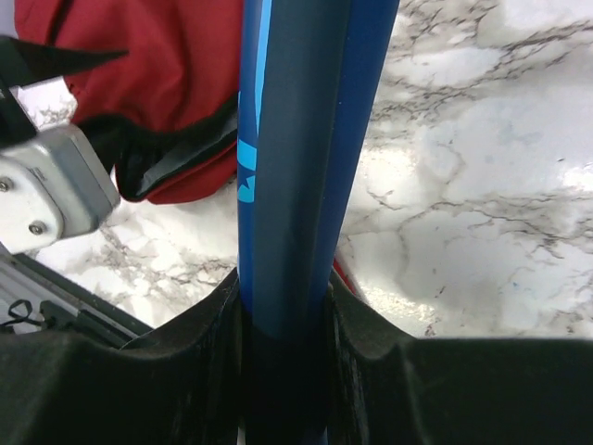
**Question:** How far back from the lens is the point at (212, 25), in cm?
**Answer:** Around 25.4 cm.

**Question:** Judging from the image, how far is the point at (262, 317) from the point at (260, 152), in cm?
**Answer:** Around 4.3 cm.

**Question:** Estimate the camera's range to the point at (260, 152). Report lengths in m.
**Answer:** Around 0.081 m.

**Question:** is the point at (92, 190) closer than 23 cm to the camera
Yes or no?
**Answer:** Yes.

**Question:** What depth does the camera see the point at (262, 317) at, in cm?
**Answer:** Around 9.5 cm.

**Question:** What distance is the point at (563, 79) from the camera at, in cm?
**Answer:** Around 21.3 cm.

